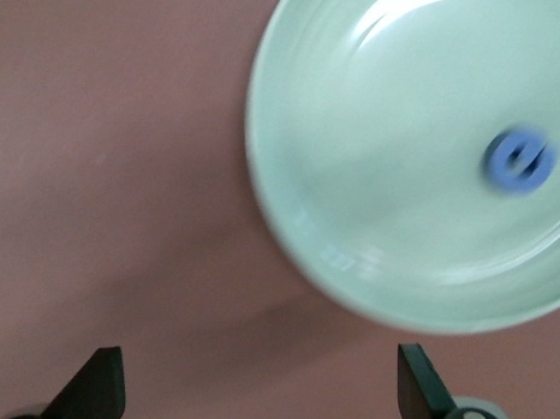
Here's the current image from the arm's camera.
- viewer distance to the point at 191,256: 0.240 m.
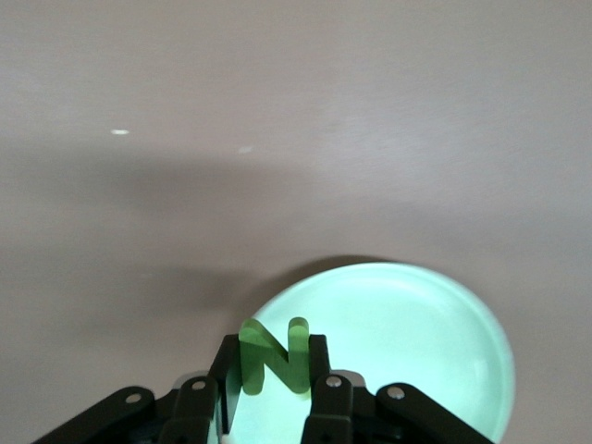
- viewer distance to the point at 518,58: 0.233 m.
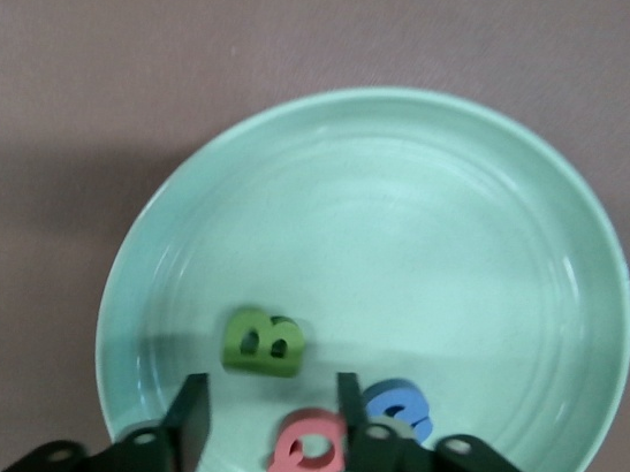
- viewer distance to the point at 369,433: 0.115 m.
